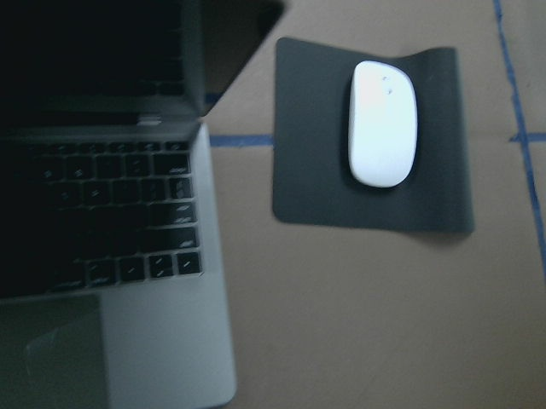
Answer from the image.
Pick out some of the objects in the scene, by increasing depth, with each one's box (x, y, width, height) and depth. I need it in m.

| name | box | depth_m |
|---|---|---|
| silver laptop | [0, 0, 235, 409] | 0.272 |
| black mouse pad | [273, 38, 200, 195] | 0.332 |
| white computer mouse | [348, 60, 69, 127] | 0.332 |

